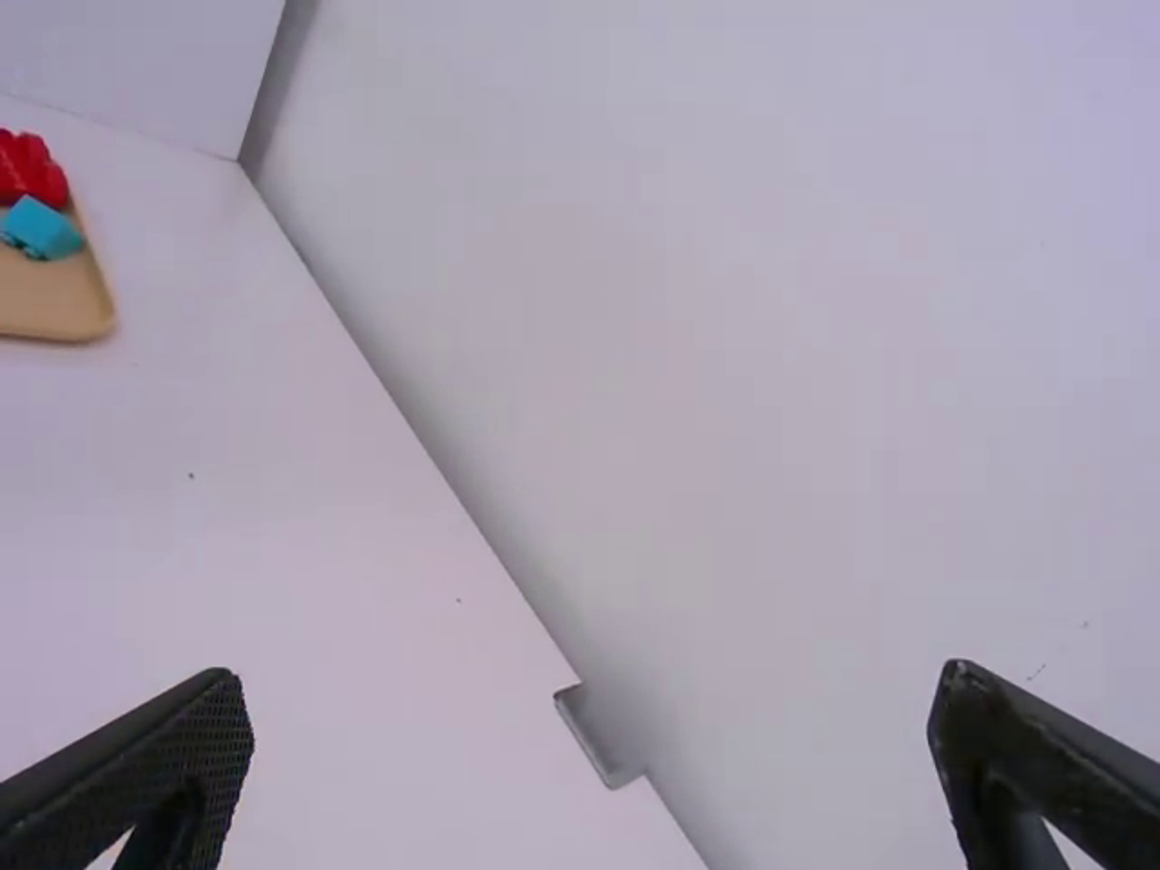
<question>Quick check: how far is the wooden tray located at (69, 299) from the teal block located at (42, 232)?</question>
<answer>roughly 2.2 in</answer>
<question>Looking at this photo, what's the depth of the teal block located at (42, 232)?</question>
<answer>roughly 18.9 in</answer>
